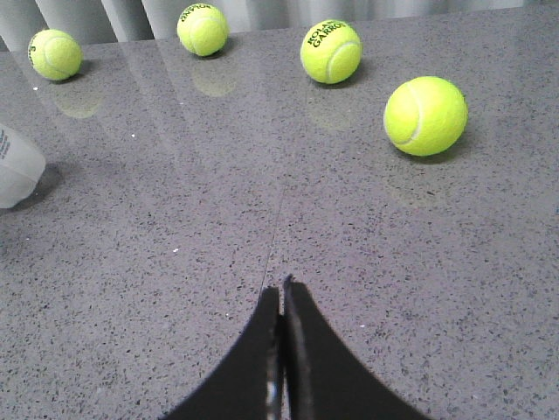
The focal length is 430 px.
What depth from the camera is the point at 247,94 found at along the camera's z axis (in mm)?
515

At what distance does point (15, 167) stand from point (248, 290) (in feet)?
0.834

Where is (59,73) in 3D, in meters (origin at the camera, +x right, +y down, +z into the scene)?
(-0.302, -0.176, 0.604)

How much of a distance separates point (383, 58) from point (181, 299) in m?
0.381

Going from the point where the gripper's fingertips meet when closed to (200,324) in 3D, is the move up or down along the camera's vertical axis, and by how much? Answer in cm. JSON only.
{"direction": "down", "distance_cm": 5.4}

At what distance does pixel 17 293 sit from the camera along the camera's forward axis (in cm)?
34.5

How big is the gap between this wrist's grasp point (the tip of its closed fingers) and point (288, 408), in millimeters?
26

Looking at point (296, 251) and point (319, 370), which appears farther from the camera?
point (296, 251)

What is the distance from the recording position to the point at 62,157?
479 millimetres

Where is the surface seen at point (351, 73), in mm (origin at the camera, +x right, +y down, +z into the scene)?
(85, -143, 491)

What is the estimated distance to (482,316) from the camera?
0.891 feet

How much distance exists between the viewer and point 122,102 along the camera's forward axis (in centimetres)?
54.9

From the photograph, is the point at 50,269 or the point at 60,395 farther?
the point at 50,269

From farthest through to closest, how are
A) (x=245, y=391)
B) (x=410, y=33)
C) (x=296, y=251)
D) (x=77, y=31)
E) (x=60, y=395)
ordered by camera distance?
(x=77, y=31), (x=410, y=33), (x=296, y=251), (x=60, y=395), (x=245, y=391)

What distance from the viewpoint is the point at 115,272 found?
345mm

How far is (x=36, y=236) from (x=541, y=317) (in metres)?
0.400

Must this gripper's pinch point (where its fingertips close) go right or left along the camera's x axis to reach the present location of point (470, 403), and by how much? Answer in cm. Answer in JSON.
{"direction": "right", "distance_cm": 10.3}

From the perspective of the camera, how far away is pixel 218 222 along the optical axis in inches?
14.47

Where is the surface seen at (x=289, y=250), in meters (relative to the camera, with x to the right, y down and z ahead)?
(0.010, 0.039, 0.333)

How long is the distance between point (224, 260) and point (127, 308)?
0.078 metres

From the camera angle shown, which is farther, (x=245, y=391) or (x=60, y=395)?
(x=60, y=395)

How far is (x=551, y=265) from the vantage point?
0.289 meters

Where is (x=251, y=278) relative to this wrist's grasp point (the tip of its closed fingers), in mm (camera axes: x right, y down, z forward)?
(-21, 27, 203)

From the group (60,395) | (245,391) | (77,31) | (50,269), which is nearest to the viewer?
(245,391)

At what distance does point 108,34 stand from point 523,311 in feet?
2.385

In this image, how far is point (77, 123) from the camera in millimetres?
527

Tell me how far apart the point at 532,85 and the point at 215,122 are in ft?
1.089
